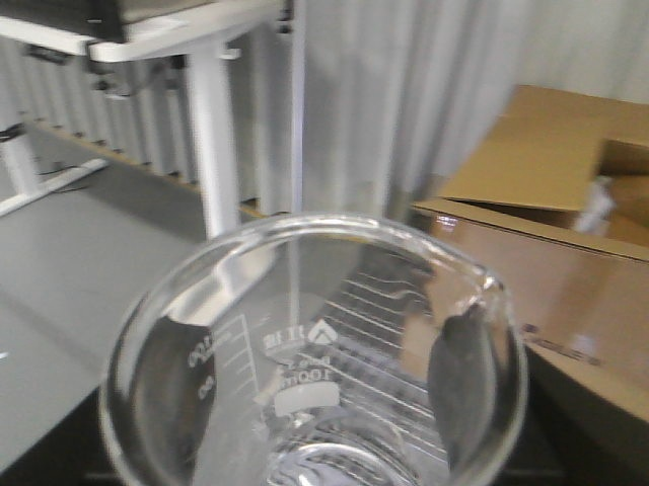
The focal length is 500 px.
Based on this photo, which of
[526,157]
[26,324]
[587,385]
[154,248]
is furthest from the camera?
[154,248]

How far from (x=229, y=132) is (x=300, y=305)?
3.855 feet

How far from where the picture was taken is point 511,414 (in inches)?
3.18

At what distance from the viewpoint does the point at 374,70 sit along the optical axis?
1.43 m

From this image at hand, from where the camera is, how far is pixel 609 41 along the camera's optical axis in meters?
1.18

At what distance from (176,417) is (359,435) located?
48 mm

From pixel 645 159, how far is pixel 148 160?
187.9 cm

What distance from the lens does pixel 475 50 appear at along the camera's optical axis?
52.29 inches

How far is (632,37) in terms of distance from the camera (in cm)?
115.8

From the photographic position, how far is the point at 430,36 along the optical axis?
130.7 centimetres

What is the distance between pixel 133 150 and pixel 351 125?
117.6cm

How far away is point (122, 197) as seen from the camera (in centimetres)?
203.6

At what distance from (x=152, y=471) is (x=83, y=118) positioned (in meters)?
2.66

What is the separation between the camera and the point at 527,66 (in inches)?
51.43

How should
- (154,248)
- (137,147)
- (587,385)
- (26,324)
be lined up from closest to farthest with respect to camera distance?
(587,385) < (26,324) < (154,248) < (137,147)

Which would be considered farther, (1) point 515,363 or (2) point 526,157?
(2) point 526,157

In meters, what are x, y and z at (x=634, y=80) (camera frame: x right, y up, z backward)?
(0.736, 0.348, -1.199)

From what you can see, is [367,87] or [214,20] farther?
[367,87]

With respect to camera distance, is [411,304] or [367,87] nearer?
[411,304]

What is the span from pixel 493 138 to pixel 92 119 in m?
1.98

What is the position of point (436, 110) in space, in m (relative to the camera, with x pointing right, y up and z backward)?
(0.322, 0.333, -1.441)

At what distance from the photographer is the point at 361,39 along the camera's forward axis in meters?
1.43

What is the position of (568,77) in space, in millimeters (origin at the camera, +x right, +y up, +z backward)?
(614, 377, -1272)
